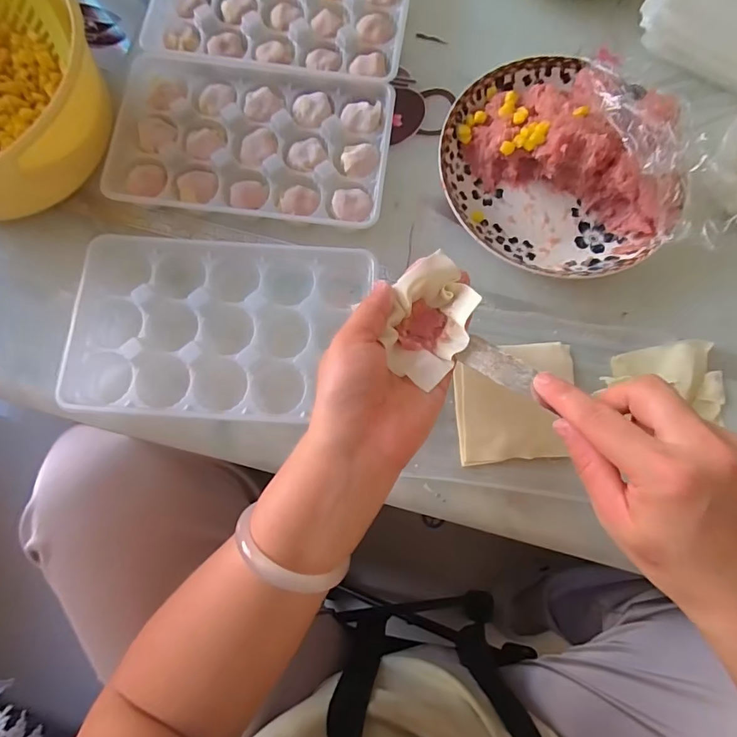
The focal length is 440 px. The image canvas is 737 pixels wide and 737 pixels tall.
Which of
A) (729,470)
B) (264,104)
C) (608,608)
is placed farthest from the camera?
(608,608)

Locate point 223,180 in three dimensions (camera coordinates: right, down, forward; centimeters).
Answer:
(-12.1, -15.7, 36.5)

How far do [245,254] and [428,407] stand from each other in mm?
199

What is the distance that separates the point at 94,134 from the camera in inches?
14.02

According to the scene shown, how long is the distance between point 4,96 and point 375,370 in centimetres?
39.3

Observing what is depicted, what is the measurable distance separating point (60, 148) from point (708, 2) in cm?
55.2

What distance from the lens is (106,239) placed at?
34.8 centimetres

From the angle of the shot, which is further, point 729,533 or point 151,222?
point 151,222

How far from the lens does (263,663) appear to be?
25.0 cm

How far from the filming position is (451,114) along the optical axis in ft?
1.19

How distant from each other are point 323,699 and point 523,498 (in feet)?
0.79

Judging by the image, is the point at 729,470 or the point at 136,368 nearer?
the point at 729,470

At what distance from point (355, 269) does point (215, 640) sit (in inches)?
10.46

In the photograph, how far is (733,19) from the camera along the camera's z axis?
38.6 cm

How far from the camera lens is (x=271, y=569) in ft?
0.79

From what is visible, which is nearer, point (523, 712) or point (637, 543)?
point (637, 543)

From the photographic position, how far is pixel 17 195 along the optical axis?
31.2cm

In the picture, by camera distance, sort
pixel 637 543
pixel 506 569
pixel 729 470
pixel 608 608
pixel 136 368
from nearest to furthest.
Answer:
pixel 729 470
pixel 637 543
pixel 136 368
pixel 608 608
pixel 506 569

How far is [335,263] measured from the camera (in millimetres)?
351

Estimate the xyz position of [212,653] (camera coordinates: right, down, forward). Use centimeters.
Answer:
(-8.5, 15.5, 23.8)

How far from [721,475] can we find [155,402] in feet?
1.15

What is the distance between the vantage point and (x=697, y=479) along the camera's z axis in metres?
0.20

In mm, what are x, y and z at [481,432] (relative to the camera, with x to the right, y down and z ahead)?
(87, 49, 335)
